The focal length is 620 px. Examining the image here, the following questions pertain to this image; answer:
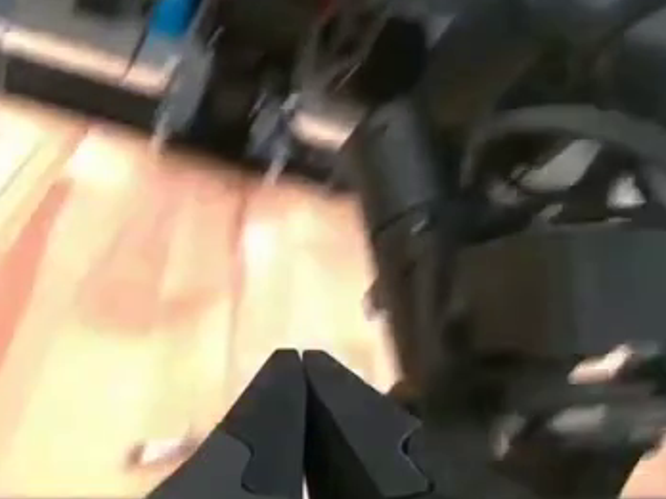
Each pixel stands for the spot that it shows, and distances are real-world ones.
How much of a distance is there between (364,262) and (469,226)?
29.6 cm

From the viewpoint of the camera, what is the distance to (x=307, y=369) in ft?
0.31

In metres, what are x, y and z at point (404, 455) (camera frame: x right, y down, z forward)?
(0.008, 0.023, 0.069)

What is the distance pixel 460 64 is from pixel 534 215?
0.176 feet

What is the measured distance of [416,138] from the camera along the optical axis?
22.4 centimetres

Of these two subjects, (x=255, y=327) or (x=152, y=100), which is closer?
(x=255, y=327)

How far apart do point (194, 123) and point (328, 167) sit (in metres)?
0.13

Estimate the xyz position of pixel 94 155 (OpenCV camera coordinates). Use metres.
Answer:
(-0.195, -0.077, 0.487)

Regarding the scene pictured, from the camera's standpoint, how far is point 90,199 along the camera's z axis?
0.43m

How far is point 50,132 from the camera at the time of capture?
0.49m

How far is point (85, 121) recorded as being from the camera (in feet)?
1.75

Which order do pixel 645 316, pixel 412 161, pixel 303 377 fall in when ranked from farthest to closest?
1. pixel 412 161
2. pixel 645 316
3. pixel 303 377

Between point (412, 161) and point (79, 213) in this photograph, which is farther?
point (79, 213)

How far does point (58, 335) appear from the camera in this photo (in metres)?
0.31

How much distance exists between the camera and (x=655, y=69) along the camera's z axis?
186 mm

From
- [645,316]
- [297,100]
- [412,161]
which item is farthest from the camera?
[297,100]

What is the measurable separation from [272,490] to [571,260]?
0.13m

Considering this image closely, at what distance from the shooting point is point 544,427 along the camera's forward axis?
19.6cm

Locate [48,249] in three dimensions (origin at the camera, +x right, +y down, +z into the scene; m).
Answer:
(-0.177, 0.000, 0.366)

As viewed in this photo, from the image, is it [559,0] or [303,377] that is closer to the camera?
[303,377]

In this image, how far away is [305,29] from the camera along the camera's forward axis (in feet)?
1.64

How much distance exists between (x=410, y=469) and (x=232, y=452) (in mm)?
19

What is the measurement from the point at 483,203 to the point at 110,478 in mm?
188
